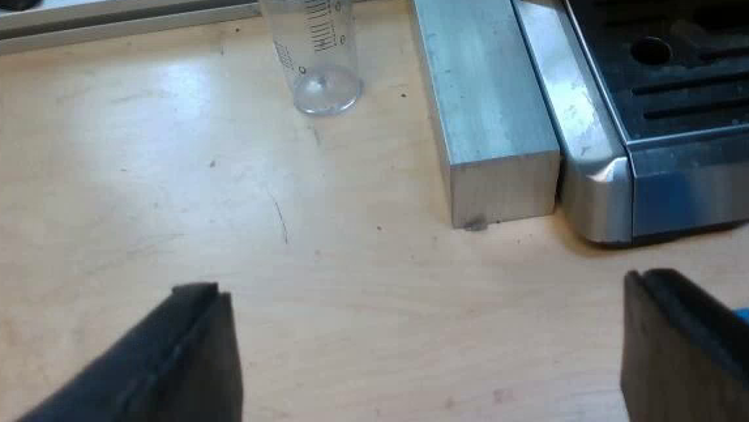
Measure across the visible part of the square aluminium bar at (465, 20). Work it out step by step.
Actual size ~ 5.2 cm
Endpoints: (415, 30), (512, 11)
Size in pixels = sqrt((512 - 415)**2 + (30 - 11)**2) = 99 px
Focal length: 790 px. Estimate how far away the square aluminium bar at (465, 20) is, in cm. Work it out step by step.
Distance from the camera = focal length * actual size / size in pixels = 790 * 5.2 / 99 = 41.5 cm
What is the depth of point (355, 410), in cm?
33.9
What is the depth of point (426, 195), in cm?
40.8
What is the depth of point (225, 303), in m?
0.116
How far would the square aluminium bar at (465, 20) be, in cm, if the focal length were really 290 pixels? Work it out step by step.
Distance from the camera = focal length * actual size / size in pixels = 290 * 5.2 / 99 = 15.2 cm
